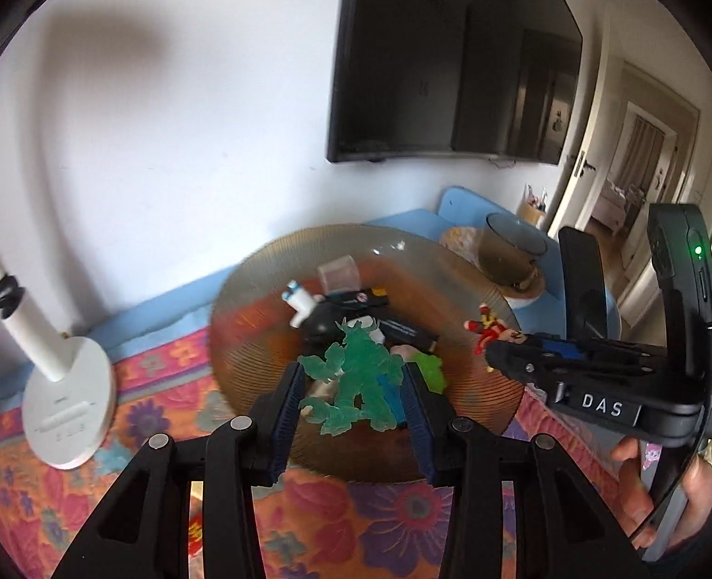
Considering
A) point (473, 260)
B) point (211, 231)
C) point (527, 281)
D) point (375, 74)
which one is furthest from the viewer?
point (473, 260)

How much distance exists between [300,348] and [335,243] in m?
0.121

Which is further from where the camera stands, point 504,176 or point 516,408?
point 504,176

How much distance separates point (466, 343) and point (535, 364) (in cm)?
16.1

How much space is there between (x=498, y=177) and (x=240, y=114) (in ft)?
2.467

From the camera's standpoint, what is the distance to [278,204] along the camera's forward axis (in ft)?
1.192

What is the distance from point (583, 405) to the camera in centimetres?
8.1

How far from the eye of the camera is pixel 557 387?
9.3 centimetres

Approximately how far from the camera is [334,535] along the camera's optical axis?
149 mm

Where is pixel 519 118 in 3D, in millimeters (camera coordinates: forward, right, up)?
(425, 329, 345)

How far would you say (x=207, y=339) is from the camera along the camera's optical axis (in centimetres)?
18.3

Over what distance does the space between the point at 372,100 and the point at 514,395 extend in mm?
293

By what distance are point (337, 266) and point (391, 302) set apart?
2.92 inches

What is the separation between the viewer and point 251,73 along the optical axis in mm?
227

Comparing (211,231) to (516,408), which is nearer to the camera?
(516,408)

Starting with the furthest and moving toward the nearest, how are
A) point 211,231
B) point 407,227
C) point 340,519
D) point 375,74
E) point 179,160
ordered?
point 407,227 → point 211,231 → point 179,160 → point 375,74 → point 340,519

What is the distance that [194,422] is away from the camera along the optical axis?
0.198m

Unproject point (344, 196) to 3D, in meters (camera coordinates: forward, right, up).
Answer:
(0.429, -0.018, 0.146)

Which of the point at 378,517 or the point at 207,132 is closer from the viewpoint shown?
the point at 378,517

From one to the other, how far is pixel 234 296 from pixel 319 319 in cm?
8.2

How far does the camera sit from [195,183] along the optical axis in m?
0.269

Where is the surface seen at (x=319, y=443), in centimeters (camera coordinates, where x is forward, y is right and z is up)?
(17.0, -2.4, -10.3)

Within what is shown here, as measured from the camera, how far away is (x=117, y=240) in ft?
0.768
